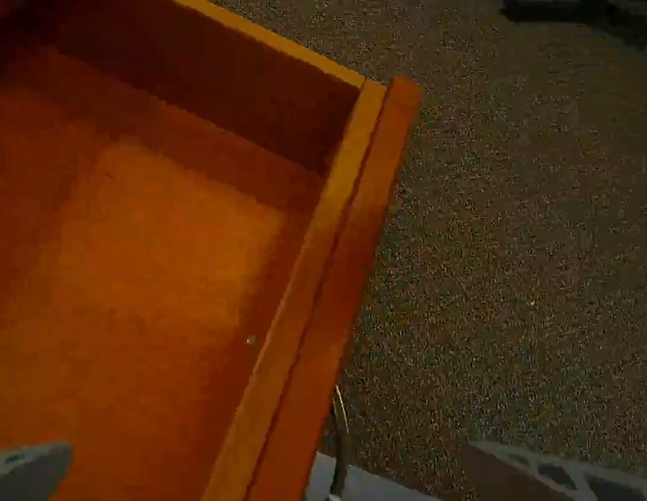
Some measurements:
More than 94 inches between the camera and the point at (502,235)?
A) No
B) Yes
A
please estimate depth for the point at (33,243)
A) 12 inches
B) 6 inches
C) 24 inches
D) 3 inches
A
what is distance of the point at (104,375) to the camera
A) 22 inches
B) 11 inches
B
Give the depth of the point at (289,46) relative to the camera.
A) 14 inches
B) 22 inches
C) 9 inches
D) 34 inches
A
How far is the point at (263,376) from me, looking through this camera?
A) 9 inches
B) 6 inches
A
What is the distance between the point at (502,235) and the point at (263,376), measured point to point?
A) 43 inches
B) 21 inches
A
